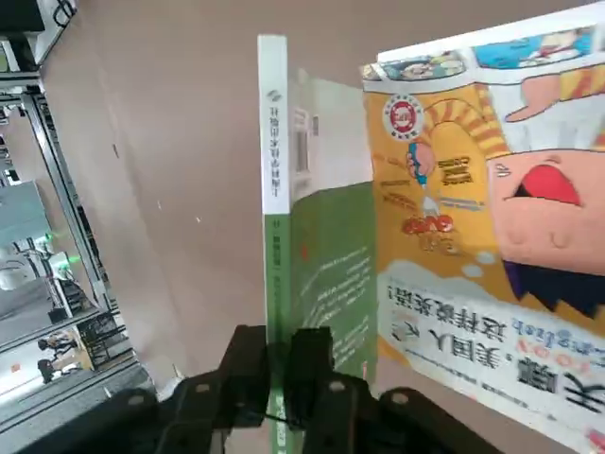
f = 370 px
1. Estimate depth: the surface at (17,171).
315.9 cm
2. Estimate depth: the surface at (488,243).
22.1 cm
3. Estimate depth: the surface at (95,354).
599.1 cm
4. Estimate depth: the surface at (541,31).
17.1 cm
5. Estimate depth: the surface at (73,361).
589.7 cm
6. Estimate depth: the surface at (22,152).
259.1 cm
